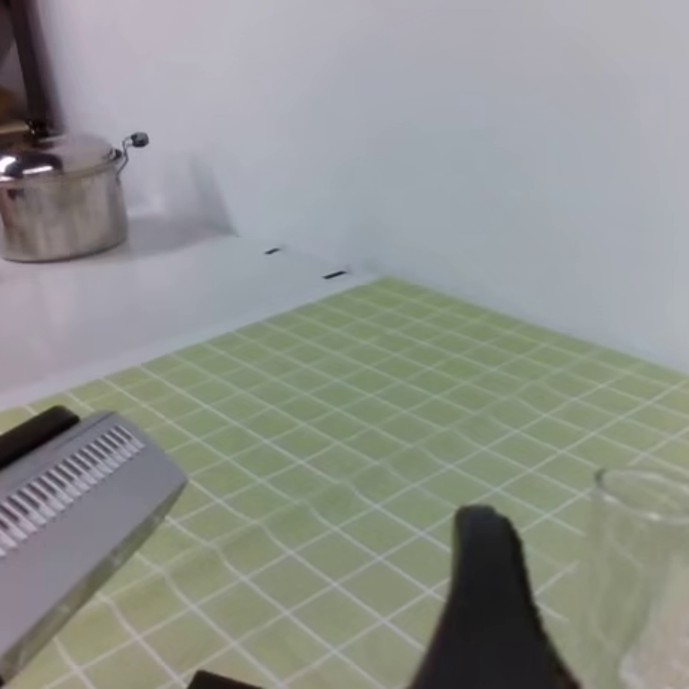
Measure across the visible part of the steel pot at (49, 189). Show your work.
Actual size ≈ 17.5 cm
Edges: (54, 137), (55, 260)
Size in pixels = √((55 - 54)² + (260 - 137)²) = 123 px
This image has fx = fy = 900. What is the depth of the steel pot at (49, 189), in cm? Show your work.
Depth = focal length × actual size / size in pixels = 900 × 17.5 / 123 = 128.0 cm
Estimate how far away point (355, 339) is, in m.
0.958
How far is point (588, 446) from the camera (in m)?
0.734
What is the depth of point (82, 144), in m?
1.285
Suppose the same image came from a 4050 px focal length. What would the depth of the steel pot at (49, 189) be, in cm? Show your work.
Depth = focal length × actual size / size in pixels = 4050 × 17.5 / 123 = 576.2 cm
